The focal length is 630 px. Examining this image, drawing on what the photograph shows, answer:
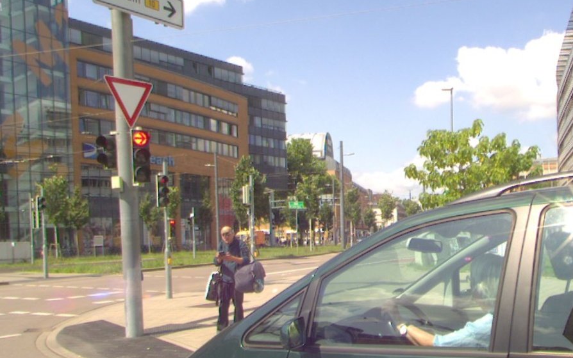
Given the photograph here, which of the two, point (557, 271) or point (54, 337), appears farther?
point (54, 337)

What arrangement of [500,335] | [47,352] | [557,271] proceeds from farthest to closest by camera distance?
[47,352] > [500,335] > [557,271]

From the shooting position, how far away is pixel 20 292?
65.2 ft

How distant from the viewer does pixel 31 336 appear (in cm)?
1113

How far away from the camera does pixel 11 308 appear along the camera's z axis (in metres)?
15.6

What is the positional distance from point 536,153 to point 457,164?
10931 millimetres

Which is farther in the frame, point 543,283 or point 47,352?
point 47,352

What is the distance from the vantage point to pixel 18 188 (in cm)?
7011

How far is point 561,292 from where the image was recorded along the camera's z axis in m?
2.26

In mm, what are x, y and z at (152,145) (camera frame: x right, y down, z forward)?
(-2071, -486, 10455)

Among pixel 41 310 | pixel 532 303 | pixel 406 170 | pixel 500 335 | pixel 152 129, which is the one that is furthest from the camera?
pixel 406 170

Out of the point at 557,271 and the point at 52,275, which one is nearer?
the point at 557,271

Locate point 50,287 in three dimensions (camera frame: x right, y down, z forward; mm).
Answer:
(-7571, 3463, 21495)

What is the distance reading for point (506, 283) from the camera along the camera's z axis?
248 cm

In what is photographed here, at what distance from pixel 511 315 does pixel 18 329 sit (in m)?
11.6

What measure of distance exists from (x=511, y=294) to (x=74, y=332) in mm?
10142

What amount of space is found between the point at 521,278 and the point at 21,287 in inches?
849

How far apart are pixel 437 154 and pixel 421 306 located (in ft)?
70.4

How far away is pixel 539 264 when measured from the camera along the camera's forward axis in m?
2.17

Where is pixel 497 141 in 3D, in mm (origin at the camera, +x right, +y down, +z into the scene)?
(8678, -1526, 25162)

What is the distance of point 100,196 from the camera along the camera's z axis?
7964 cm

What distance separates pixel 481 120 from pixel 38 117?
190ft

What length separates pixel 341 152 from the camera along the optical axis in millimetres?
58401
